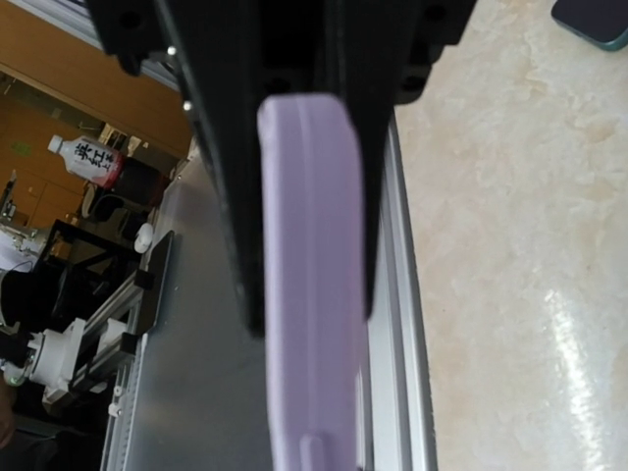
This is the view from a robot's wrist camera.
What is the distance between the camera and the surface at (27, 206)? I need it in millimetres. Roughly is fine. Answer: 4703
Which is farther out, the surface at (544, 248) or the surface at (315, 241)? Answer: surface at (544, 248)
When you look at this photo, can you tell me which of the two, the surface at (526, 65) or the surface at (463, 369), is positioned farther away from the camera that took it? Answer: surface at (526, 65)
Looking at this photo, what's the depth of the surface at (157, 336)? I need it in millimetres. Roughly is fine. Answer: 667
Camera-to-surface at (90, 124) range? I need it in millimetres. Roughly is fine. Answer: 5364
